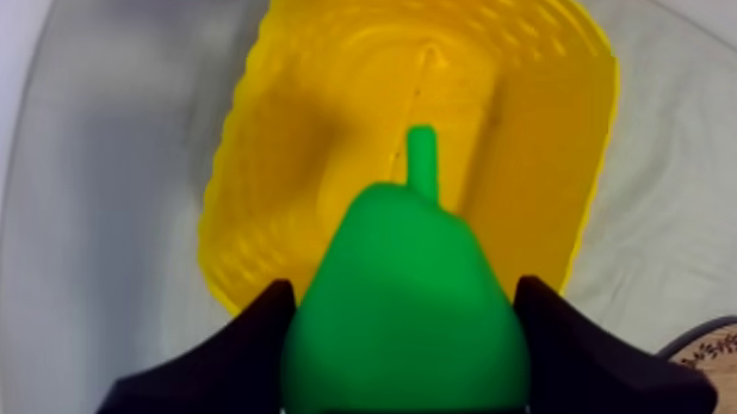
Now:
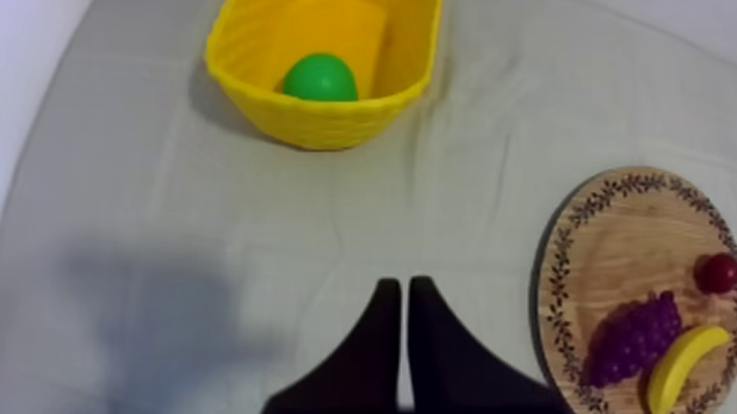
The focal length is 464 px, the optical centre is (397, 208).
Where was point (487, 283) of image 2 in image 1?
out of view
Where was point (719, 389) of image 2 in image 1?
out of view
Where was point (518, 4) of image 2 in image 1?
[683, 61]
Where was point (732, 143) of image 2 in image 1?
out of view
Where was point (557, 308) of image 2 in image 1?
out of view
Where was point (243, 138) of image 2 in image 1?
hidden
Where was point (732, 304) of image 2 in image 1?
out of view
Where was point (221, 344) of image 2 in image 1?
out of view
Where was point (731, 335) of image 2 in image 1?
out of view
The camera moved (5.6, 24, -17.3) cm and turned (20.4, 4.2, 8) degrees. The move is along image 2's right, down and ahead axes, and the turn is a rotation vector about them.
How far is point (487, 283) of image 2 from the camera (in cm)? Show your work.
Match in image 1: out of view, so can't triangulate
Depth ≈ 44.7 cm
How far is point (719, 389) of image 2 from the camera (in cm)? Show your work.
Match in image 1: out of view, so can't triangulate
Depth ≈ 43.0 cm
